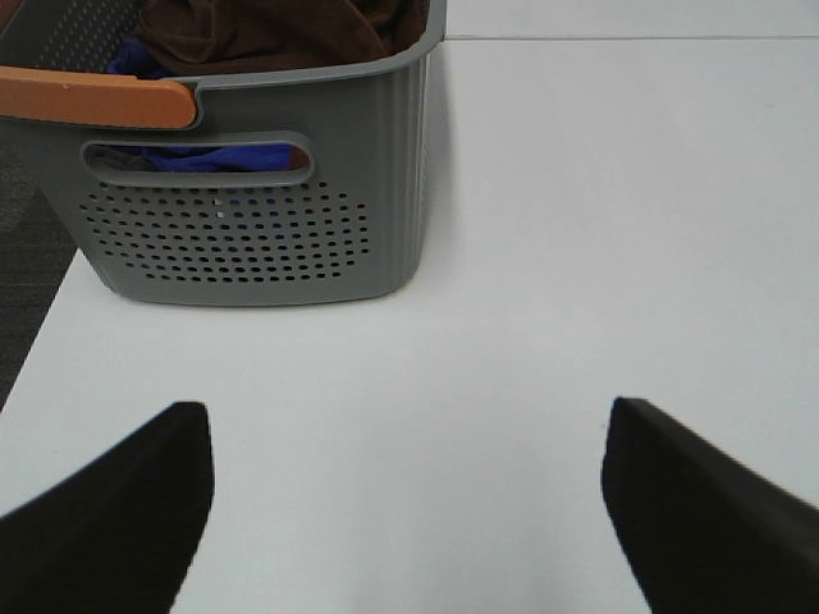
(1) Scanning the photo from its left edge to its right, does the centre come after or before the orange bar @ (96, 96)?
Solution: After.
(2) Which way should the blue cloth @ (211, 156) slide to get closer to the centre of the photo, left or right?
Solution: Right.
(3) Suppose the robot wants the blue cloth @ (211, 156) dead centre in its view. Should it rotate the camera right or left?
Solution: Left.
